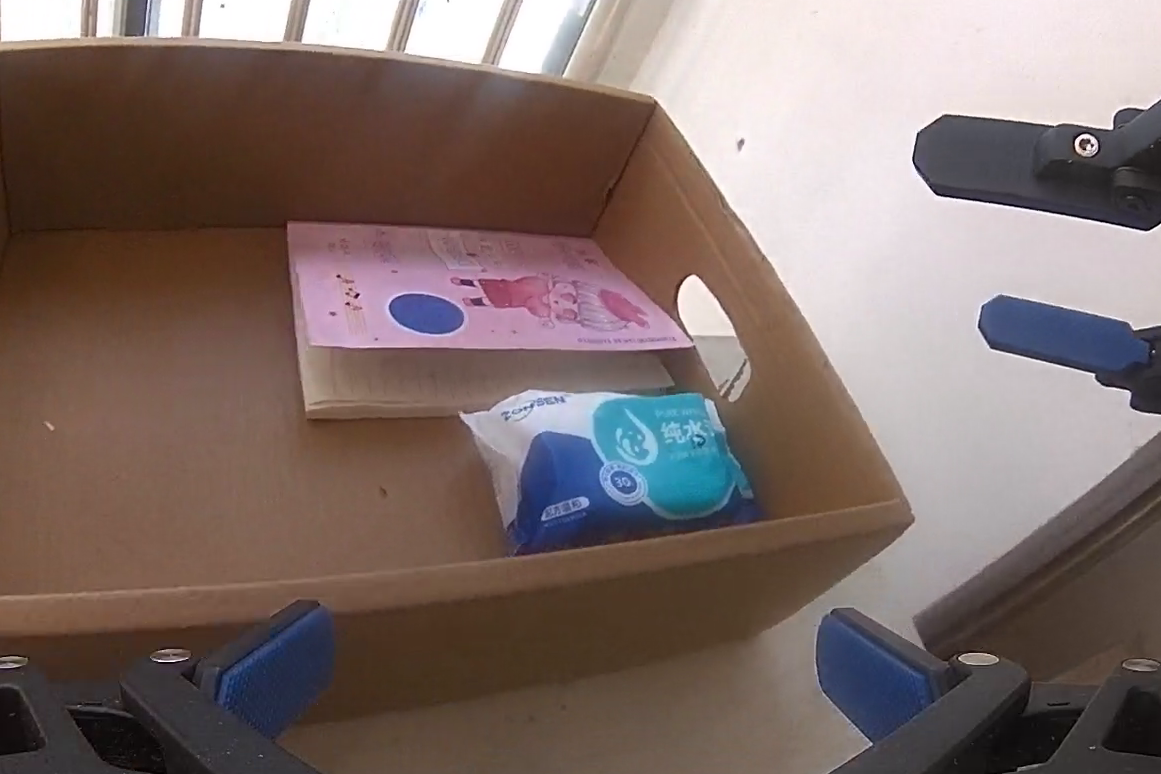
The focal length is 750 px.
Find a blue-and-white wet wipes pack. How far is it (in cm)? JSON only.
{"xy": [593, 465], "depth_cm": 29.0}
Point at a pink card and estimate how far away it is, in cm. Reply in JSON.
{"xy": [565, 307], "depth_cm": 37.1}
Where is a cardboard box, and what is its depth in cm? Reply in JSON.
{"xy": [115, 478], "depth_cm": 26.8}
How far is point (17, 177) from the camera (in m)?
0.274
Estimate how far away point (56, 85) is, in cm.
25.0
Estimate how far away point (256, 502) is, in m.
0.290
